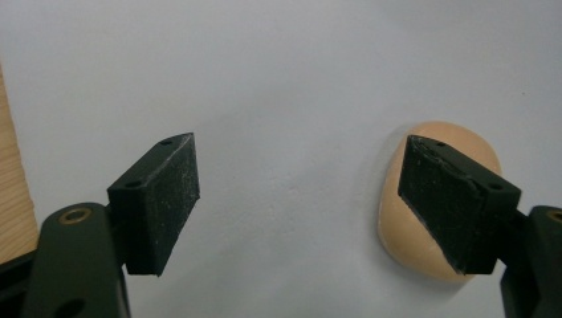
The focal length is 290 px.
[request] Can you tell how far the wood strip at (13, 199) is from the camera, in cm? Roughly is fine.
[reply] Estimated at 16 cm.
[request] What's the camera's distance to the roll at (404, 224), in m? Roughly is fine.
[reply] The camera is 0.14 m from the roll at (404, 224).
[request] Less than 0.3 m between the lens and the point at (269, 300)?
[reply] yes
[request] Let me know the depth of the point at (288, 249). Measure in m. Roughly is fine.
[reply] Somewhere near 0.15 m.
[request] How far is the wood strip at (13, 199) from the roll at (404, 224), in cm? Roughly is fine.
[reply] Around 21 cm.
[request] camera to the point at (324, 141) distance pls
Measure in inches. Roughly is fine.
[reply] About 7 in from the camera.
